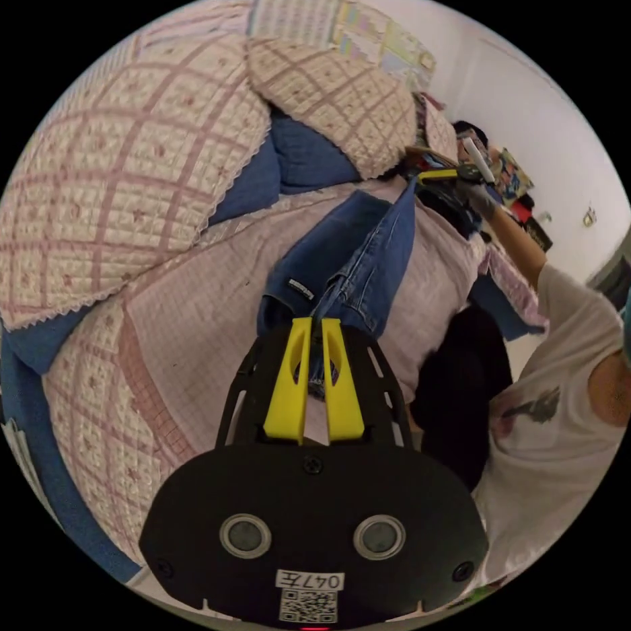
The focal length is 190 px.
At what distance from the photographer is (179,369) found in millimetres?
325

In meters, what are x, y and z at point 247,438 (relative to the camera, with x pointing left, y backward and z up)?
(0.025, -0.057, -0.045)

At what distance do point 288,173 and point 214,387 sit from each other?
0.74 metres

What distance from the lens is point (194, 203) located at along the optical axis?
38.3cm

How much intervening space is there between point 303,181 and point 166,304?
653 mm

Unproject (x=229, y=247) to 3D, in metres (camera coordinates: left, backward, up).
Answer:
(0.247, -0.486, 0.194)

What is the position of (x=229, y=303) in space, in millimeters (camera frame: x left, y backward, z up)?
(199, -412, 28)

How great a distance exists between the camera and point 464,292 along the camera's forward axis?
634 mm

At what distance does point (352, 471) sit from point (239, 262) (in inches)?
19.98

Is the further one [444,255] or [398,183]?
[398,183]

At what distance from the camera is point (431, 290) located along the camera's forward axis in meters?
0.56

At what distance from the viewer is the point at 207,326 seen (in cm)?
38.0

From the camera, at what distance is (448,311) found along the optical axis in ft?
1.79

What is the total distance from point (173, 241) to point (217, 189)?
18.5 cm

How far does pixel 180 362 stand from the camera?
0.33m

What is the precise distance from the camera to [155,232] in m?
0.35

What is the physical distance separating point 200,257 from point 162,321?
8.07 inches

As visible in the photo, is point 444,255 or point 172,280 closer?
point 172,280

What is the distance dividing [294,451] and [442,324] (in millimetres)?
617

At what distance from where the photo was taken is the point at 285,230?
1.804 ft

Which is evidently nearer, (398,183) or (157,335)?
(157,335)

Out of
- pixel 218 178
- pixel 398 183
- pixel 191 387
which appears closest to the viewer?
pixel 191 387

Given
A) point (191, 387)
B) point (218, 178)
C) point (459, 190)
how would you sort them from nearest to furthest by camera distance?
point (191, 387)
point (218, 178)
point (459, 190)
